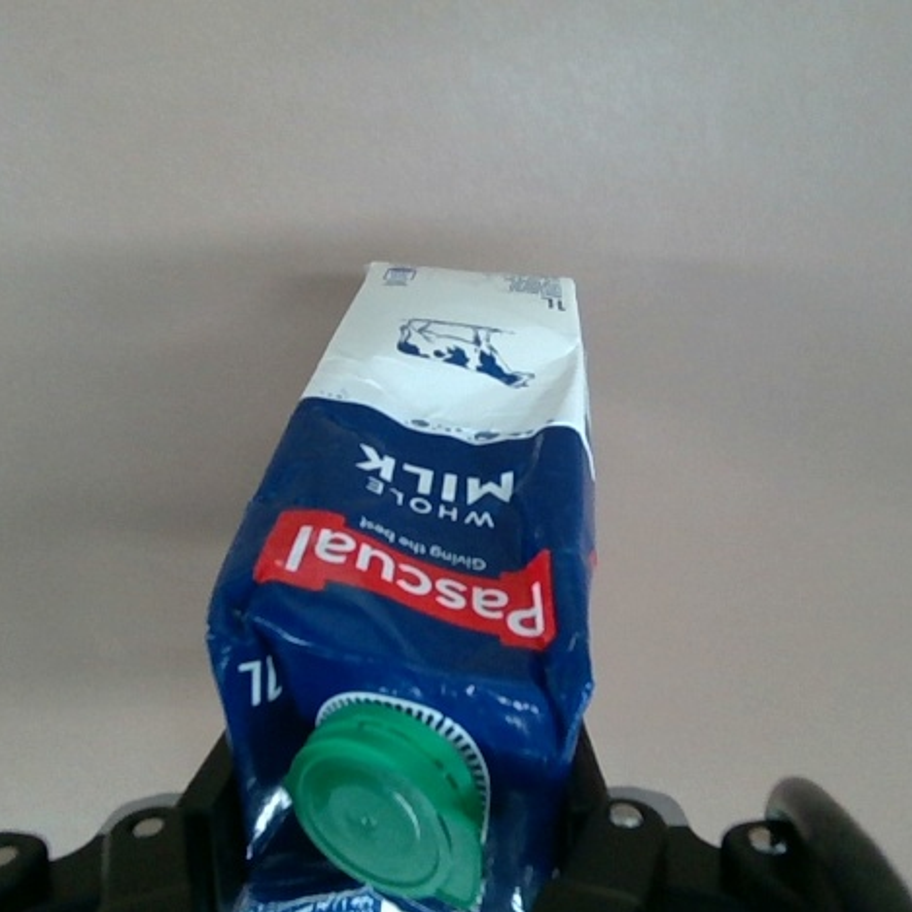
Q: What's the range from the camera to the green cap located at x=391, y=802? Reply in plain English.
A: The estimated depth of the green cap located at x=391, y=802 from the camera is 10.5 centimetres.
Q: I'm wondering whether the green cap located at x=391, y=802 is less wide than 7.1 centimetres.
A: Yes
